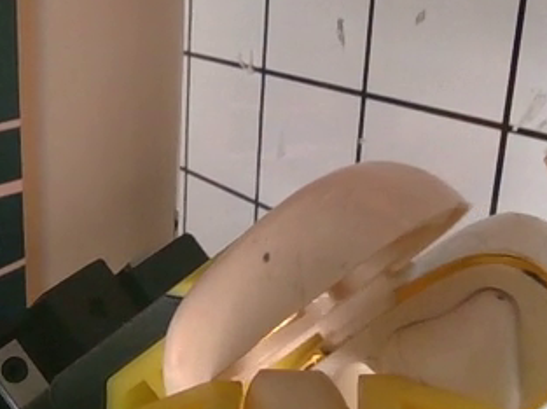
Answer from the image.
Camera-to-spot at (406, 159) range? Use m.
0.403 metres.
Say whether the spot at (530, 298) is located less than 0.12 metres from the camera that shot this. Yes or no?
Yes.
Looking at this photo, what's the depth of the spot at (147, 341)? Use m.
0.127 metres.
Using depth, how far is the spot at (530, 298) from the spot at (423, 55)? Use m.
0.310 metres.
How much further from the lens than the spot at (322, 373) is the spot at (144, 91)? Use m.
0.549 metres.
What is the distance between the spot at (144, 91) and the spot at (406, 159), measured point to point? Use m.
0.321 metres.
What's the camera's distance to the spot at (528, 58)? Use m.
0.332 metres.
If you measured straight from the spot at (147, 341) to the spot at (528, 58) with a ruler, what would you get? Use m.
0.270 metres.
